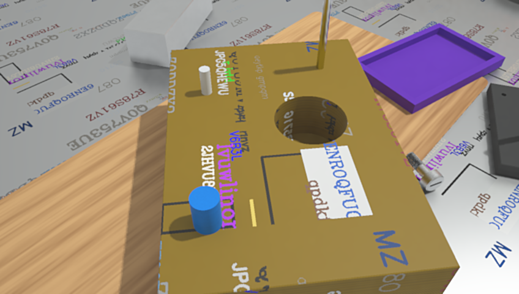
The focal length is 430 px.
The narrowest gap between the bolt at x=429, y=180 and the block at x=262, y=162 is 0.026 m.
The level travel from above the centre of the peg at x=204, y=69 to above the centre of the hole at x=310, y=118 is 0.076 m.
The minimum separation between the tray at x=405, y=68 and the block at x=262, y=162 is 0.031 m.
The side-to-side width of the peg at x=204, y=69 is 0.007 m.
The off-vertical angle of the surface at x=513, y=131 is 90 degrees.
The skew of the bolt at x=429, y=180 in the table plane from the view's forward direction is 23 degrees.
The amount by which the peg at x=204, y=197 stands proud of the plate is 0.021 m.
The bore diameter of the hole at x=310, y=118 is 0.048 m.
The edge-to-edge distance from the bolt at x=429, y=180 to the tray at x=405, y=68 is 0.057 m.
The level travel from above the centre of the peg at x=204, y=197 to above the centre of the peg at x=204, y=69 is 0.111 m.
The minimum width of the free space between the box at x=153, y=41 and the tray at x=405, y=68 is 0.169 m.
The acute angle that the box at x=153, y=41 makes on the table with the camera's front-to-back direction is 15 degrees.
